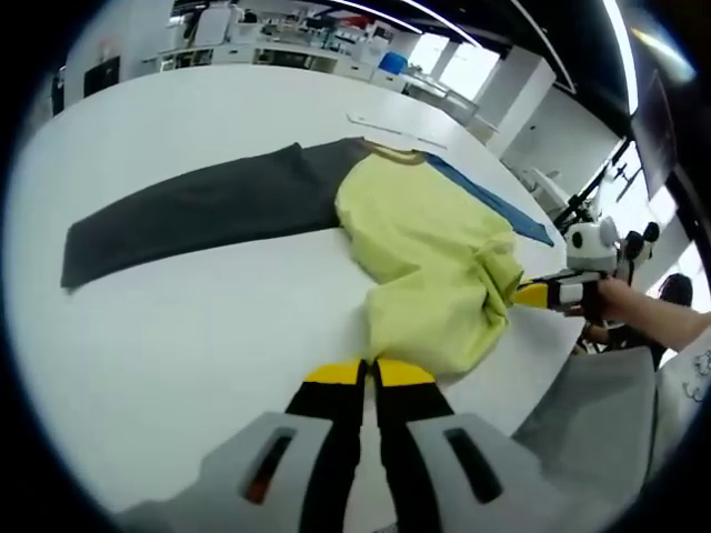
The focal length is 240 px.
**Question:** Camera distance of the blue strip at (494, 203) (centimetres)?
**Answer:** 45.1

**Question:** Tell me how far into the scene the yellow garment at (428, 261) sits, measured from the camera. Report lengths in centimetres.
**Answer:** 24.2

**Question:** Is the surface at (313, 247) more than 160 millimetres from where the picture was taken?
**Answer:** yes

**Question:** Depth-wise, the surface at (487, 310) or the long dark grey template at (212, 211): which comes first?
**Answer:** long dark grey template at (212, 211)

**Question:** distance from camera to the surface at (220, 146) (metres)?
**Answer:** 0.247

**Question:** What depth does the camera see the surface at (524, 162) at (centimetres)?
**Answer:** 389.0

